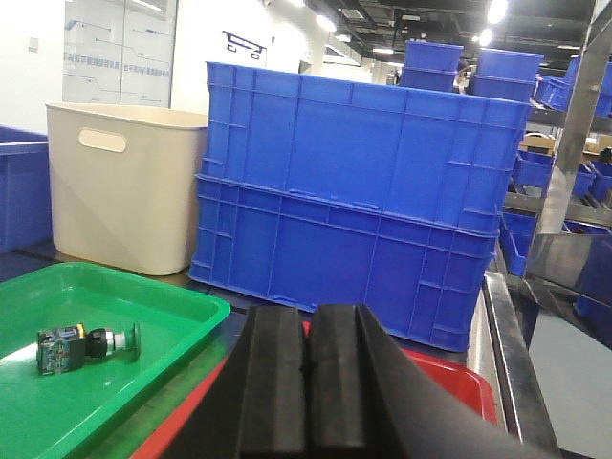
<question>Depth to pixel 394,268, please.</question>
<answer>0.611 m.</answer>
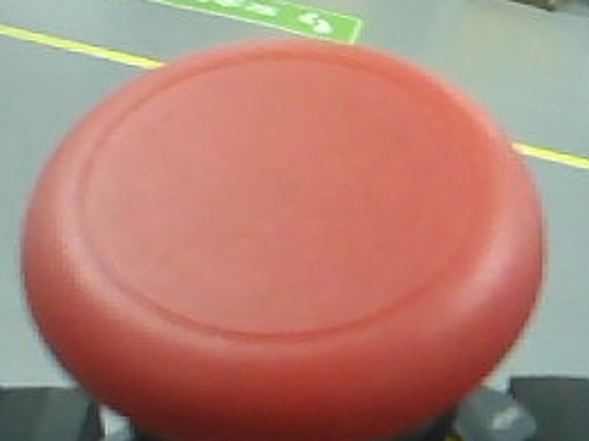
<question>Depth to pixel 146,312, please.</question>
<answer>0.080 m.</answer>
